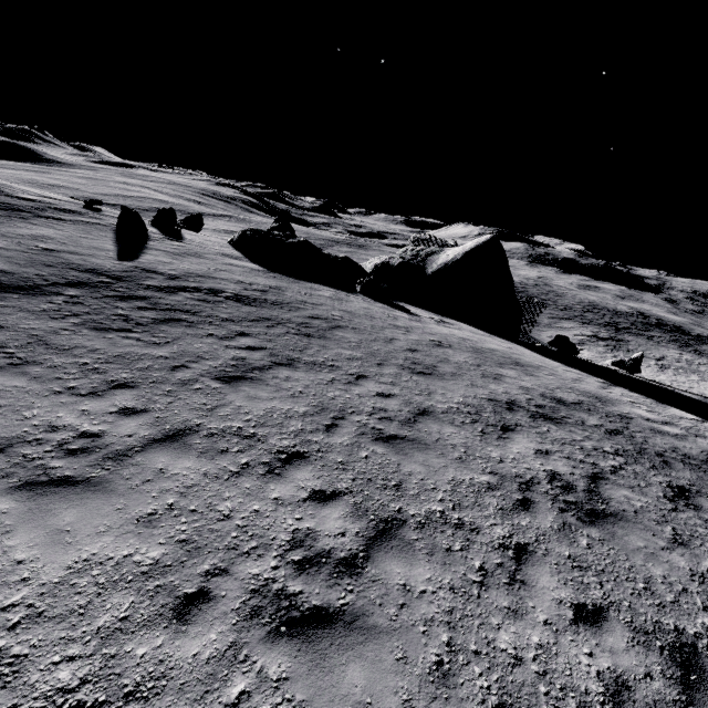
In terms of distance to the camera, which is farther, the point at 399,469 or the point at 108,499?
the point at 399,469

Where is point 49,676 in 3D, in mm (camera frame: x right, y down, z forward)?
(-2795, 2957, 3246)

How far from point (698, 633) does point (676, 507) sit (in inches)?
138

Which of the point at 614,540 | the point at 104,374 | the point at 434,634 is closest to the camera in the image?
the point at 434,634

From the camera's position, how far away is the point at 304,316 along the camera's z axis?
1409cm

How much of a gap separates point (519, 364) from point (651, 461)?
6.55 metres

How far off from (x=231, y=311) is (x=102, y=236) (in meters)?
11.0

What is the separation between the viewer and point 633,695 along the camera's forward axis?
13.5ft

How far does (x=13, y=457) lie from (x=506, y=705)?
23.9ft

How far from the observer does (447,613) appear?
14.9 ft

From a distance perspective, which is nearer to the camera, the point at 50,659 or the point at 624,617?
the point at 50,659

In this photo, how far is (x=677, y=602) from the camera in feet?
17.8

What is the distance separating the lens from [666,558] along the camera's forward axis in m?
6.23

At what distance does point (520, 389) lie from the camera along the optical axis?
12.1 meters

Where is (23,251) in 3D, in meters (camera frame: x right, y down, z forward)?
(-12.87, -3.99, 13.80)

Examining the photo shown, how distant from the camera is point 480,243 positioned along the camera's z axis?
26.8m

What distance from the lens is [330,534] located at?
207 inches

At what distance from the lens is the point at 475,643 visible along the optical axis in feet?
14.1

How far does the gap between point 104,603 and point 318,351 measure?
815cm

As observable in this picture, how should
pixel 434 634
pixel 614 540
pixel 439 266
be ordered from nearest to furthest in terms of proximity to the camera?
1. pixel 434 634
2. pixel 614 540
3. pixel 439 266

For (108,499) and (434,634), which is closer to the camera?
(434,634)

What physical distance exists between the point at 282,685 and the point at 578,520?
5827 millimetres

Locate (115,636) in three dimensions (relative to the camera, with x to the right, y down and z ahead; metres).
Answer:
(-2.44, 2.89, 3.62)
